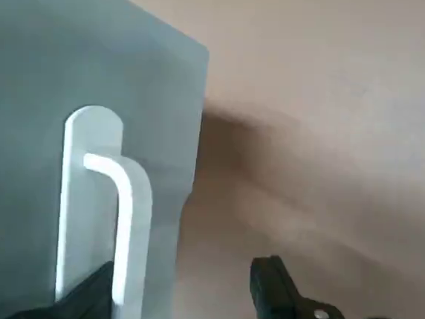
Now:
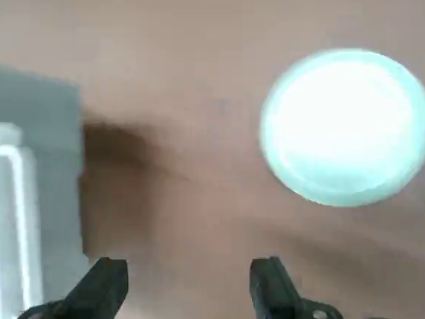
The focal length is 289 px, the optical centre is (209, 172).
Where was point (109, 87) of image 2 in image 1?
[225, 58]
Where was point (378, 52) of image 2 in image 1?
out of view
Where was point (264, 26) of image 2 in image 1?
out of view
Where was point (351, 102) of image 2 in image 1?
out of view
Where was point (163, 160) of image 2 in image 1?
[297, 177]
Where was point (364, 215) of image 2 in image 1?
out of view
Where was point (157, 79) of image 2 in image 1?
[312, 56]
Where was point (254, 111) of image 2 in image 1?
out of view
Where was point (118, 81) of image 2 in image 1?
[242, 51]
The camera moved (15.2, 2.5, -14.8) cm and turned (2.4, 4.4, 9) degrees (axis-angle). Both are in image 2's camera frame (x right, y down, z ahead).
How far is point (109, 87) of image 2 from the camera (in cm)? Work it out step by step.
In image 1: (225, 58)
Lens distortion: small
Corrected for the turn = (225, 58) rotated by (-2.4, -4.4, -9) degrees = (186, 72)
Shift in x = 186 − 109 = 77 px
Pixels from centre = 186 − 209 = -23 px
Depth = (focal length × move right − pixels from centre × move ahead) / shift = (289 × 15.2 − (-23) × (-14.8)) / 77 = (4392.8 − 340.4) / 77 = 4052.4 / 77 = 52.6 cm
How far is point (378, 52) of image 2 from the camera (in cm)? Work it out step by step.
In image 1: out of view, so can't triangulate
Depth by eye ≈ 33.0 cm
